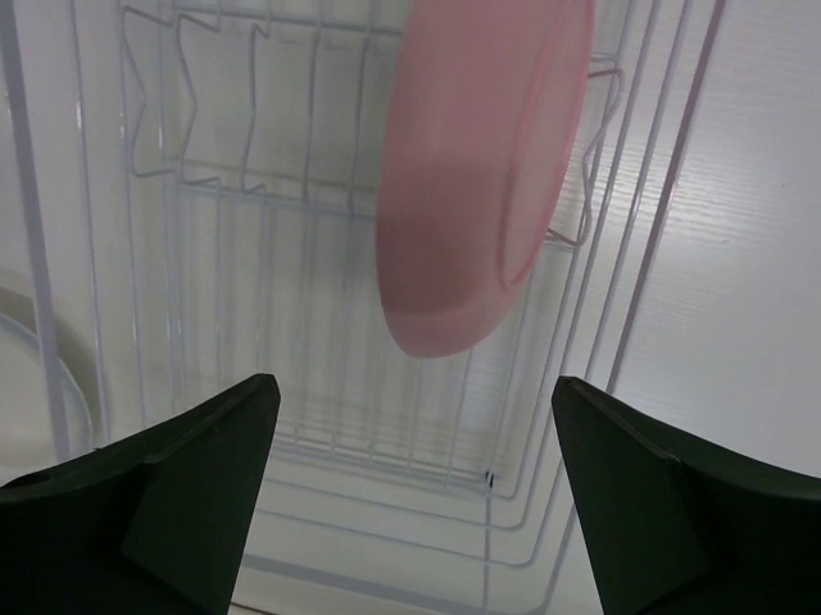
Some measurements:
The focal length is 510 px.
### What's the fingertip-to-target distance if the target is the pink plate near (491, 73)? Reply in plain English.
From the end effector fingertips to the pink plate it is 91 millimetres.

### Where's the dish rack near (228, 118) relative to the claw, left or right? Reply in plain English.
With respect to the fingers, the dish rack is located on the left.

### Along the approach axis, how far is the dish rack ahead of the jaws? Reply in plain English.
The fingertips would draw level with the dish rack after a forward move of 239 millimetres.

